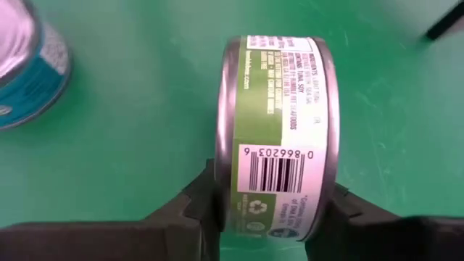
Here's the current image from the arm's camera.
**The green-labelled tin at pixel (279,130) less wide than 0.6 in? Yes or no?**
no

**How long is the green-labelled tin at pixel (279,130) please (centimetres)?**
7.1

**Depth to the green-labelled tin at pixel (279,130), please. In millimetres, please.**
66

